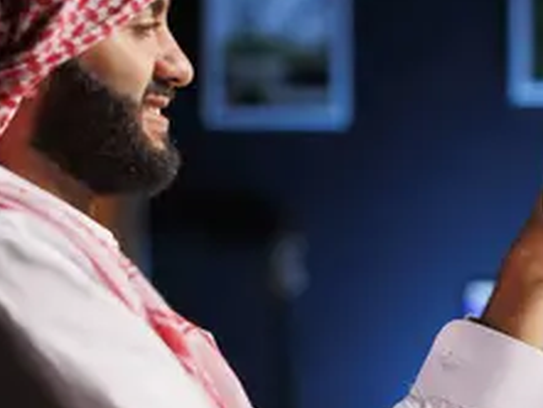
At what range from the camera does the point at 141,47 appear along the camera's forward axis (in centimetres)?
209

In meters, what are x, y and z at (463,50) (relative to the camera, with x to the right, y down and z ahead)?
(0.52, -0.42, 5.52)

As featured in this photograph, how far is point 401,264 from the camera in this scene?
18.1ft

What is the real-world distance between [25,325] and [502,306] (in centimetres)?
76

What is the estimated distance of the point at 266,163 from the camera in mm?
5496

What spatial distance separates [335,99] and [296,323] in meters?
0.61

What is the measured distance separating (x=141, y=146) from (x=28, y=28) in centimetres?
23

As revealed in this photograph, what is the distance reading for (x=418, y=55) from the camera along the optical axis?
18.2 feet

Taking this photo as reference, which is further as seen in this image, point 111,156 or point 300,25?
point 300,25

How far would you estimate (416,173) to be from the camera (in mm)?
5510

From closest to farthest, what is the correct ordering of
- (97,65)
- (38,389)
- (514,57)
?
(38,389) → (97,65) → (514,57)

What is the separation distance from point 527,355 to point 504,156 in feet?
11.2

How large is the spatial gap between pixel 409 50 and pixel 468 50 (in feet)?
0.53

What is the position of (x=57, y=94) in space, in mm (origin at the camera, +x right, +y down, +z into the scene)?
(-210, -108, 2035)

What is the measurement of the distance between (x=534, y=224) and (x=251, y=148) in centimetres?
336

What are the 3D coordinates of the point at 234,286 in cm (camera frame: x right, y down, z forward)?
(-10, 22, 546)

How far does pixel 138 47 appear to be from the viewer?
2083 millimetres

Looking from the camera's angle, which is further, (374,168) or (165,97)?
(374,168)

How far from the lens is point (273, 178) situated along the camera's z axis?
5495 millimetres

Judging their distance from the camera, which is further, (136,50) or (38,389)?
(136,50)

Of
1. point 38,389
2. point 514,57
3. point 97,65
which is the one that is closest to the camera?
point 38,389

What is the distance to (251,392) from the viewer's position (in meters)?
5.49

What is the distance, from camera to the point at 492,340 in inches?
84.1
